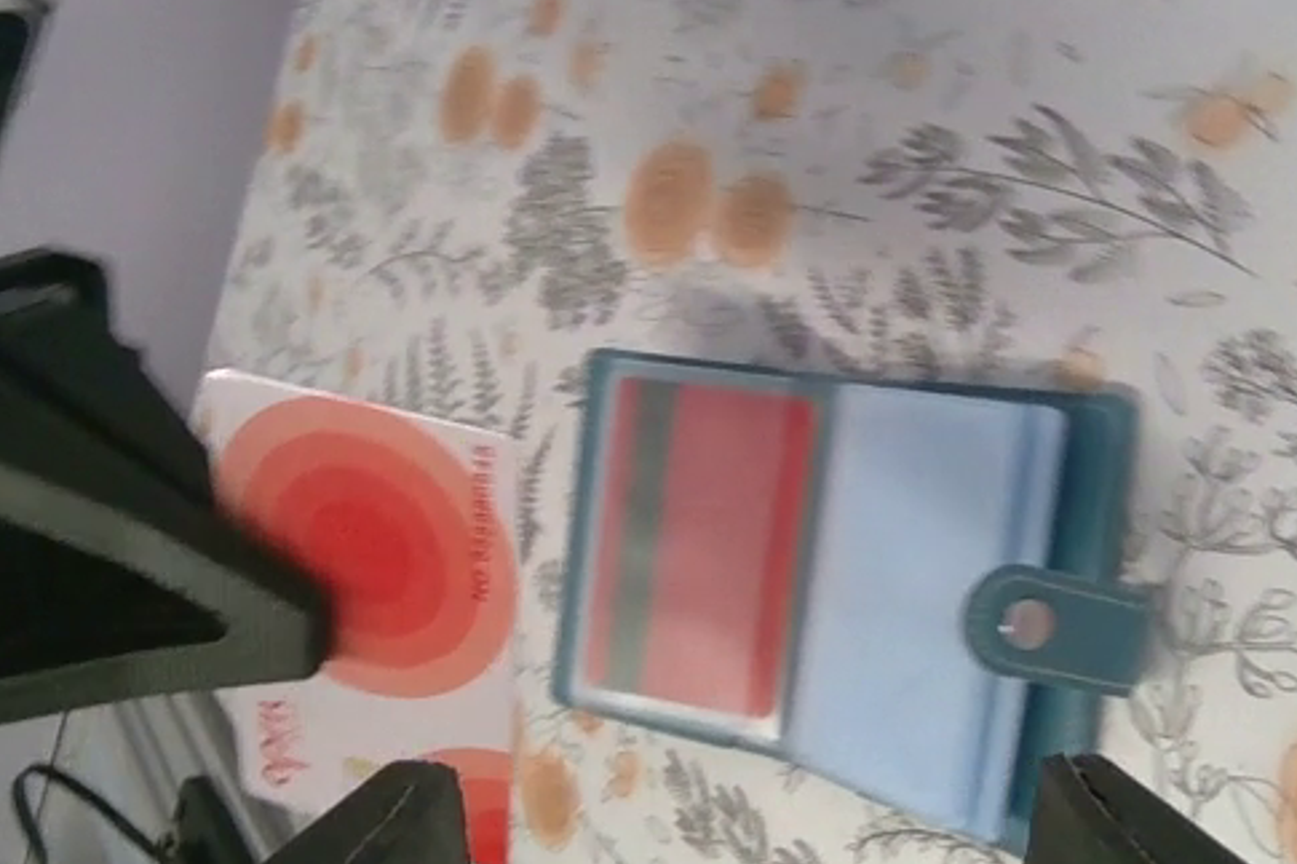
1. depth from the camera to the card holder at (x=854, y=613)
282 mm
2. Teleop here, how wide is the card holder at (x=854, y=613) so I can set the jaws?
97 mm
